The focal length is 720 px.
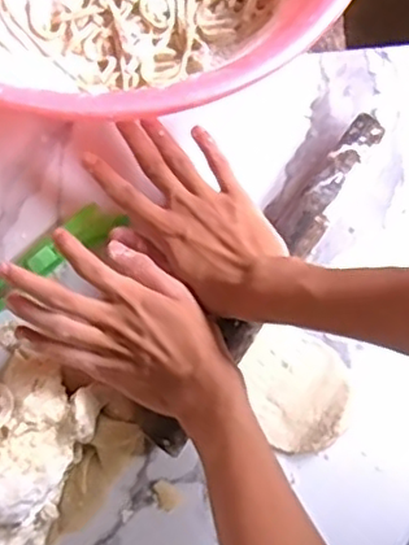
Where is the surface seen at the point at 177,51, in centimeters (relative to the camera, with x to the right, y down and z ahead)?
(-2.3, -18.9, 60.6)

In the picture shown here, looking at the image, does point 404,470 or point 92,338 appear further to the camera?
point 404,470

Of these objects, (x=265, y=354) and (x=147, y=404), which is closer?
(x=147, y=404)

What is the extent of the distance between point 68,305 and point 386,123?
30.8cm

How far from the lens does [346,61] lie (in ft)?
2.034

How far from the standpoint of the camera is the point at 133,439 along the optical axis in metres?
0.566

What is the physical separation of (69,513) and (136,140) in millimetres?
290

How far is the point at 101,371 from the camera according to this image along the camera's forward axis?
526 mm

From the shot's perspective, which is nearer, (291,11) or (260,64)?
(260,64)

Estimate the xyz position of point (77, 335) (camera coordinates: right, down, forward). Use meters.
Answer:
(-0.089, 0.043, 0.509)

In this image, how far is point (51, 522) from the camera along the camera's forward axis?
22.03 inches

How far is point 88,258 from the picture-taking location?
50.6 centimetres

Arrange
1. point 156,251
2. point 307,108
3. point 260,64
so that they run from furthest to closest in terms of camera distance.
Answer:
point 307,108, point 156,251, point 260,64

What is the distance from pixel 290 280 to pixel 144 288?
0.107m

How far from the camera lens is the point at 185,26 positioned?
60.4 cm

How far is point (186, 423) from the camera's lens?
1.614 feet

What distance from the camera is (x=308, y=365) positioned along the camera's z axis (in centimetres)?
58.0

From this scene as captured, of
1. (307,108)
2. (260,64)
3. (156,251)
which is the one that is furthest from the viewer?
(307,108)

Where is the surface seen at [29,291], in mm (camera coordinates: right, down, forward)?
(-123, 13, 507)

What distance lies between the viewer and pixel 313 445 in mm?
569

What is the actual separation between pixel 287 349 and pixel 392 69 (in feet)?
0.840

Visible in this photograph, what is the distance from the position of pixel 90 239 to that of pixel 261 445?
0.228m

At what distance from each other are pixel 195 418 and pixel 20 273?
6.22 inches
